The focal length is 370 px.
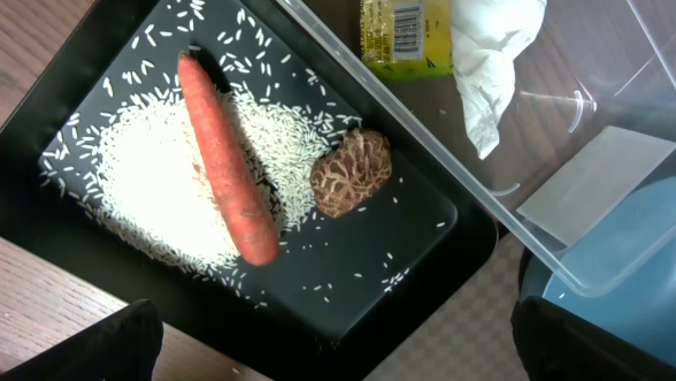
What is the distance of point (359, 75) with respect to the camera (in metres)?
0.157

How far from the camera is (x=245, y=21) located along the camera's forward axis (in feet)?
0.716

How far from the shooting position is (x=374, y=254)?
289 mm

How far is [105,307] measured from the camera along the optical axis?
268 millimetres

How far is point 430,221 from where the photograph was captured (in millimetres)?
288

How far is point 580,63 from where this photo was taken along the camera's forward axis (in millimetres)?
267

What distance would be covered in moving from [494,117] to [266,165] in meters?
0.155

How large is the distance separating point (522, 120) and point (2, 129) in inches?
12.43

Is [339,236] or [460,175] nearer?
[460,175]

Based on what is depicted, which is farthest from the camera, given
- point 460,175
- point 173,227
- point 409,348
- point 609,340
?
point 409,348

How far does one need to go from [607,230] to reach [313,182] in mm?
194

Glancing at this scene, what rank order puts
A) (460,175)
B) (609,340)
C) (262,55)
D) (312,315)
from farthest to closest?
(312,315) → (262,55) → (460,175) → (609,340)

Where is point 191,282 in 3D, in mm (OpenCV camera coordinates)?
(-105, 66, 268)

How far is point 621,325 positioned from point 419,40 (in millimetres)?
340

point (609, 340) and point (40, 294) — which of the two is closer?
point (609, 340)

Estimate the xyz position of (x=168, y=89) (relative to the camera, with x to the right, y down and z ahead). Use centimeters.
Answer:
(-10.2, -6.1, 22.3)

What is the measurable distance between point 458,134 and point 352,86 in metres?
0.089

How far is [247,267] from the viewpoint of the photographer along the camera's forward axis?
0.274 meters

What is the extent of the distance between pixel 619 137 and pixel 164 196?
316 millimetres

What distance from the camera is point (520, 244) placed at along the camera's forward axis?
12.12 inches

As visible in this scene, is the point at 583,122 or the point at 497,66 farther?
the point at 583,122

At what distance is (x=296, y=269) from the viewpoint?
28.2 centimetres

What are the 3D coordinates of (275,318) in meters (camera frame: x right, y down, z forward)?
(-0.049, 0.100, 0.294)
